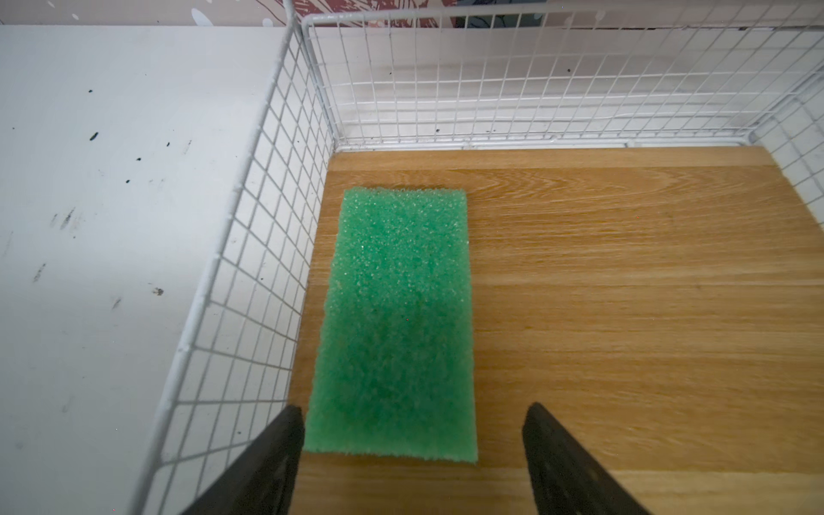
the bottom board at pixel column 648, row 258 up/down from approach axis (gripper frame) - Up by 1.3 cm
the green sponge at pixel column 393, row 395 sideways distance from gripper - Left by 0.6 cm
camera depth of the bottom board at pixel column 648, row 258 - 15.9 cm
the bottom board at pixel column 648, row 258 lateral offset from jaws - Right by 13.3 cm
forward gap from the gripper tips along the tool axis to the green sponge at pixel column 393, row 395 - 1.8 cm
